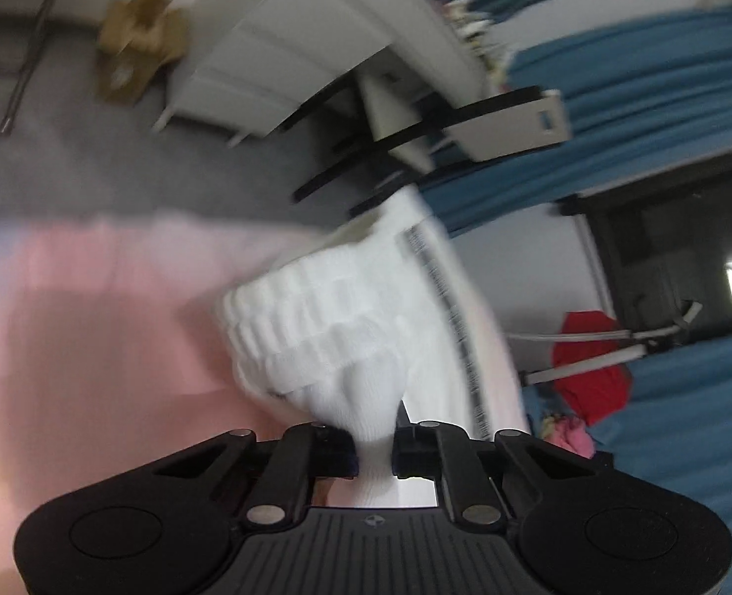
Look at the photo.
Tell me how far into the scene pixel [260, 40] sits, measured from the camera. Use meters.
0.715 m
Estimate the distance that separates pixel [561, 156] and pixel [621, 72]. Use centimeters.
59.4 cm
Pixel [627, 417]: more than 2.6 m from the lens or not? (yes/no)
no
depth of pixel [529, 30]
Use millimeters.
1298 mm
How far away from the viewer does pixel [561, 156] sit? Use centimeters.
139.9 cm
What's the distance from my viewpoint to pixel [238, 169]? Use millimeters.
1160 mm
